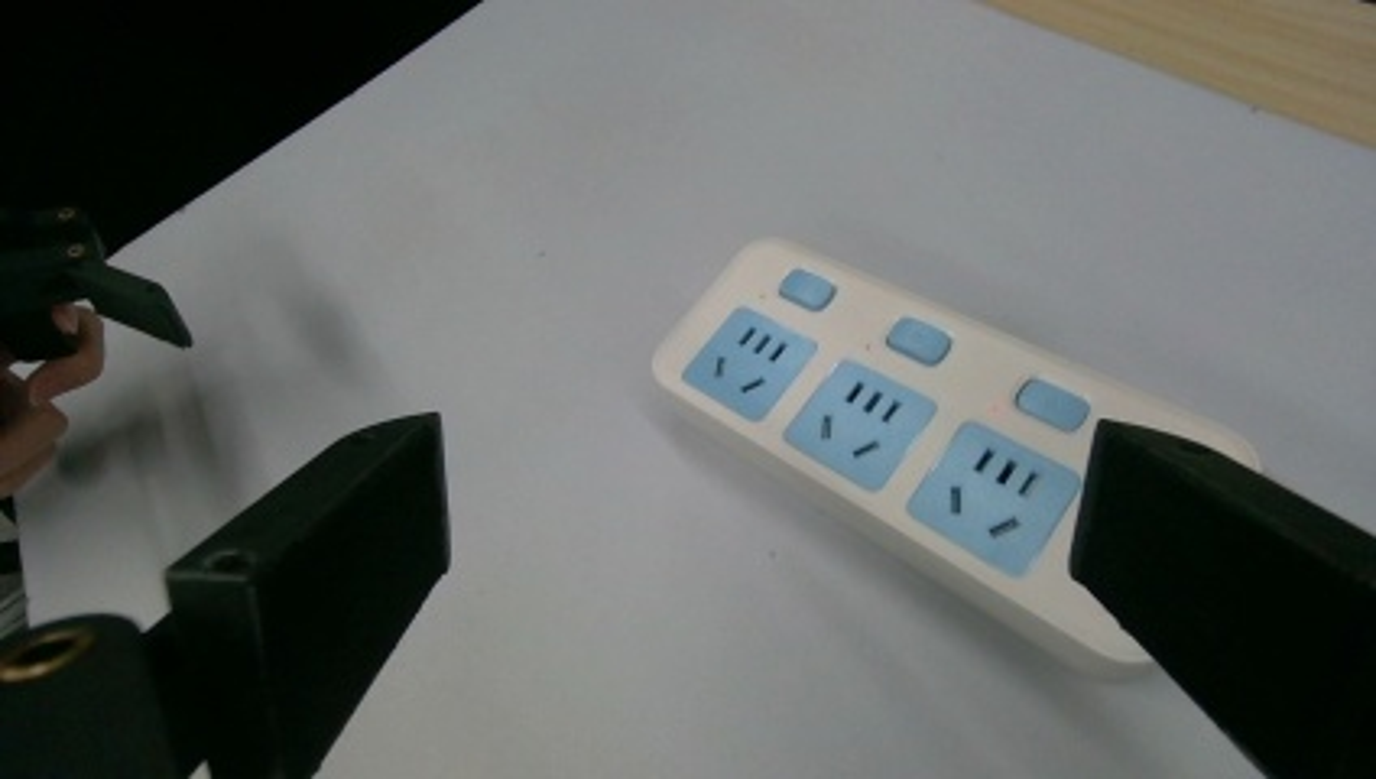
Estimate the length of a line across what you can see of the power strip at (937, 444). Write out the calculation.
Actual size ≈ 7.2 cm
Endpoints: (885, 545), (996, 332)
Size in the image = √((996 − 885)² + (545 − 332)²) = 240 px
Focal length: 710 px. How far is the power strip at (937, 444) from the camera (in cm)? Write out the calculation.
Distance from the camera = focal length × actual size ÷ size in the image = 710 × 7.2 ÷ 240 = 21.3 cm
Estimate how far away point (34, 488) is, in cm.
34.7
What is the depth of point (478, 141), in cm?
38.6
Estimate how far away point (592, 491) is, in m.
0.257
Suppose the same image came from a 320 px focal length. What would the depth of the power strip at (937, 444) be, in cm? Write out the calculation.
Distance from the camera = focal length × actual size ÷ size in the image = 320 × 7.2 ÷ 240 = 9.6 cm
